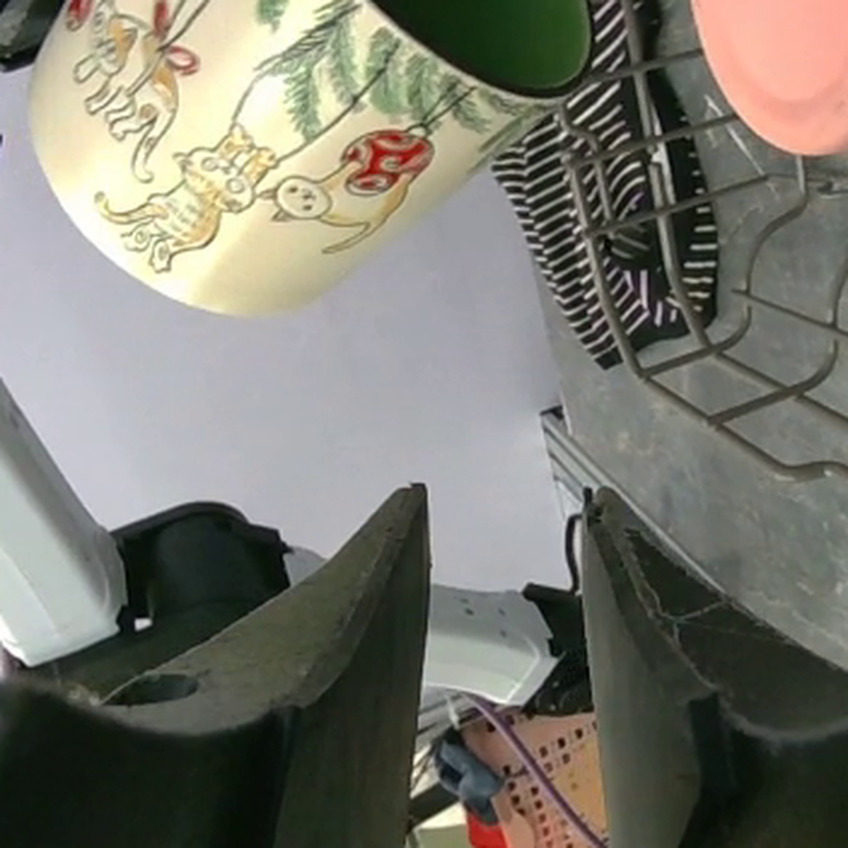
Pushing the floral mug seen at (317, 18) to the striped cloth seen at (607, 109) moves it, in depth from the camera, farther
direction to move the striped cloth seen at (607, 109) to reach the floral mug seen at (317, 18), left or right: left
